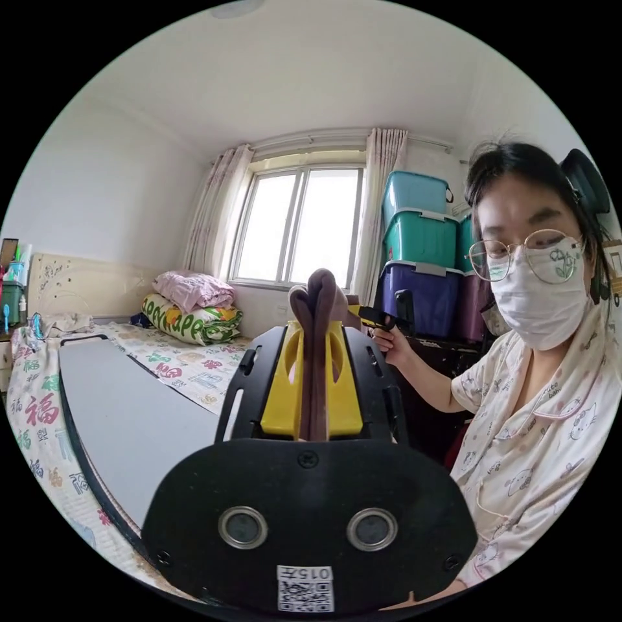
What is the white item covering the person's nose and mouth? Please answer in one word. Mask
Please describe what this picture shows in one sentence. A black and yellow gripper holds a piece of folded brown material in a bedroom, with a person in patterned clothing on the right and stacked storage containers near a window.
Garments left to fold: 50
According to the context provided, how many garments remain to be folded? 50 garments
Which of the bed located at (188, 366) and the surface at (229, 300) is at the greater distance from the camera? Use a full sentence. Measured from the camera, the farther of the bed located at (188, 366) and the surface at (229, 300) is the surface at (229, 300).
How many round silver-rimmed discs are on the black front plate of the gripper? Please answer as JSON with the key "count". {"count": 2}
